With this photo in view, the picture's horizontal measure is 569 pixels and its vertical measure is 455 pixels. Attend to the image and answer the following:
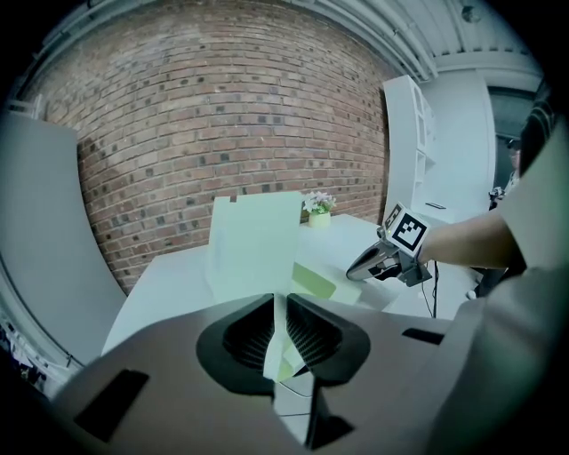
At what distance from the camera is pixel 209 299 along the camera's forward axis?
1.069 ft

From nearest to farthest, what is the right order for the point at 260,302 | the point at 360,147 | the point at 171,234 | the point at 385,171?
the point at 260,302, the point at 171,234, the point at 360,147, the point at 385,171

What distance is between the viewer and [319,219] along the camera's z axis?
0.697m

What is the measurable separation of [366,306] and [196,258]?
2.069ft

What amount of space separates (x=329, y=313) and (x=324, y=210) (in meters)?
0.657

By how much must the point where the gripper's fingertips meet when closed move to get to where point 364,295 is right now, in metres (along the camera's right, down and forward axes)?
(0.206, 0.126, 0.185)

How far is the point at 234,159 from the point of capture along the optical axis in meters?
0.571

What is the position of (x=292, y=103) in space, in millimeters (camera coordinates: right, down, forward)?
(51, -665, 570)

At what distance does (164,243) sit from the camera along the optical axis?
0.550 metres

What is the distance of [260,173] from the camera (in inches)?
25.27

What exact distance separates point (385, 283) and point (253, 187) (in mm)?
664

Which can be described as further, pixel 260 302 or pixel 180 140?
pixel 180 140

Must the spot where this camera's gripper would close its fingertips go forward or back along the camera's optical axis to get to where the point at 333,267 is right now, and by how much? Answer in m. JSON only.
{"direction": "forward", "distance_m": 0.308}

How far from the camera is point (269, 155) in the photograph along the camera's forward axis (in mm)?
628

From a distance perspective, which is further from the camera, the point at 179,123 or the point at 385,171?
the point at 385,171

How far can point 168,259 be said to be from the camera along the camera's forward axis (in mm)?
510

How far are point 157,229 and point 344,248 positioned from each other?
34.05 inches

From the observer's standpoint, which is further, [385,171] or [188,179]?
[385,171]

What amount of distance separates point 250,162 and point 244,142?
99mm

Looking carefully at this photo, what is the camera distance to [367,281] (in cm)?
33.7

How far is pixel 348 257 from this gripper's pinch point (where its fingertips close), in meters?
0.420

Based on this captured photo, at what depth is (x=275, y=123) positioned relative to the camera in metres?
0.582

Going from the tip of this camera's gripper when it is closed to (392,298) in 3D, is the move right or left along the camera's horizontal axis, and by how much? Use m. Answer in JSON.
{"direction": "right", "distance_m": 0.277}

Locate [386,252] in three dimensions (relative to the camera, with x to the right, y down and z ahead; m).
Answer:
(0.199, 0.050, 0.218)

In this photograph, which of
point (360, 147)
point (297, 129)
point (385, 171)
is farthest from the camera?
point (385, 171)

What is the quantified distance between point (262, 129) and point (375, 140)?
3.150ft

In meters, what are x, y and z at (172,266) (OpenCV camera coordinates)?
(-0.462, 0.166, 0.462)
